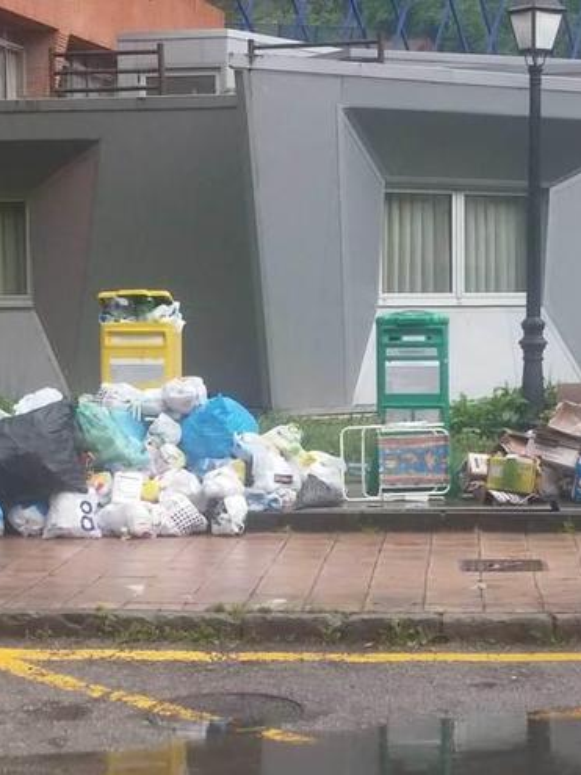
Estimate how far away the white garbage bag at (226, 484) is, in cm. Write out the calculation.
Endpoints: (201, 485), (244, 485)
Actual size ≈ 31.0 cm
Size in the image = 244 - 201 = 43 px
Focal length ≈ 1530 px
Depth = focal length * actual size / size in the image = 1530 * 31.0 / 43 = 1103.0 cm
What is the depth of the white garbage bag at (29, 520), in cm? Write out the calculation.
Endpoints: (6, 520), (46, 520)
Actual size ≈ 27.8 cm
Size in the image = 46 - 6 = 40 px
Depth = focal length * actual size / size in the image = 1530 * 27.8 / 40 = 1063.3 cm
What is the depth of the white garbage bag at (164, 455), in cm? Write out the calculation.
Endpoints: (149, 458), (186, 458)
Actual size ≈ 26.8 cm
Size in the image = 186 - 149 = 37 px
Depth = focal length * actual size / size in the image = 1530 * 26.8 / 37 = 1108.2 cm
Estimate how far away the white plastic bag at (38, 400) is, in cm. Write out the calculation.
Endpoints: (12, 409), (61, 391)
Actual size ≈ 39.1 cm
Size in the image = sqrt((61 - 12)^2 + (409 - 391)^2) = 52 px
Depth = focal length * actual size / size in the image = 1530 * 39.1 / 52 = 1150.4 cm
